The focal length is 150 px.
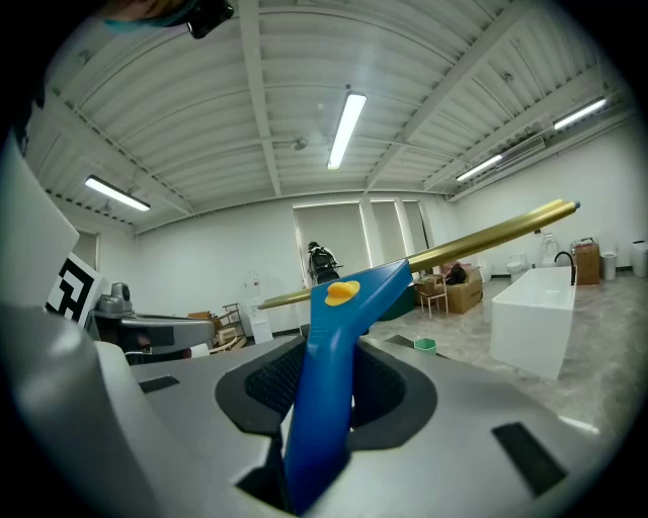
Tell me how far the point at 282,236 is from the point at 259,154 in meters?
1.675

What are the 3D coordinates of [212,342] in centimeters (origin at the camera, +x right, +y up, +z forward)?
(-191.9, -133.9, 198.8)

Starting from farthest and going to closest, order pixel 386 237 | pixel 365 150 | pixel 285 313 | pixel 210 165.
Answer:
pixel 386 237 > pixel 285 313 > pixel 365 150 > pixel 210 165

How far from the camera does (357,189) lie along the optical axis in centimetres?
341.8

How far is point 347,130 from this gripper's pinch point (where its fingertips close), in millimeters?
2094

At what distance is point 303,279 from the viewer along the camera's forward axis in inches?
126.86

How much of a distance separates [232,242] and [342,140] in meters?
2.851

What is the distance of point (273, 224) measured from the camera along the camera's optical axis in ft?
10.546

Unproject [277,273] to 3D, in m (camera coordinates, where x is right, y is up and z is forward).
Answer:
(-1.073, -0.265, 3.128)

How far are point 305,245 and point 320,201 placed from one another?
1.116 m

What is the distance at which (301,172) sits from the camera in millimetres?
2757

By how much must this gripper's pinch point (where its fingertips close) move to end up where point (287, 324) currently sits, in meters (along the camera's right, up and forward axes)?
(-0.878, -1.281, 2.938)

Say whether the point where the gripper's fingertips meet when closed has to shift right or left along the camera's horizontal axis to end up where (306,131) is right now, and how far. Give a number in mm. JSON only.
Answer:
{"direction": "left", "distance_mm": 311}

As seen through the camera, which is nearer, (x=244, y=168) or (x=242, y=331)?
(x=244, y=168)

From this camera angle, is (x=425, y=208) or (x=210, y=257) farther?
(x=425, y=208)

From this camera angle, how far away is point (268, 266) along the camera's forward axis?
3.103 m

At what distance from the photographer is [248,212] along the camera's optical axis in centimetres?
311.2

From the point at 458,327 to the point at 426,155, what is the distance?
10.877 ft

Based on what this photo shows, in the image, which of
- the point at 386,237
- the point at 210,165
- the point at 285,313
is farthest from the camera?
the point at 386,237

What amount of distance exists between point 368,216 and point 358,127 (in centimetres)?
213.4

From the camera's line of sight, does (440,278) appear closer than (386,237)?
Yes

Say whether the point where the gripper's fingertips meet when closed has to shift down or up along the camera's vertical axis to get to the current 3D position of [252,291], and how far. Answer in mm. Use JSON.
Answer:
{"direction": "down", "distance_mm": 513}

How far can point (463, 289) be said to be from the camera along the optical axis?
215.6 cm

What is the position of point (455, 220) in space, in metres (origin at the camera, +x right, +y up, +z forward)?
(4.203, 1.373, 4.191)

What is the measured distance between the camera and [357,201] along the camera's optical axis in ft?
12.305

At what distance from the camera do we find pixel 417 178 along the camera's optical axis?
3507 millimetres

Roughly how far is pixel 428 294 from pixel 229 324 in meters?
4.128
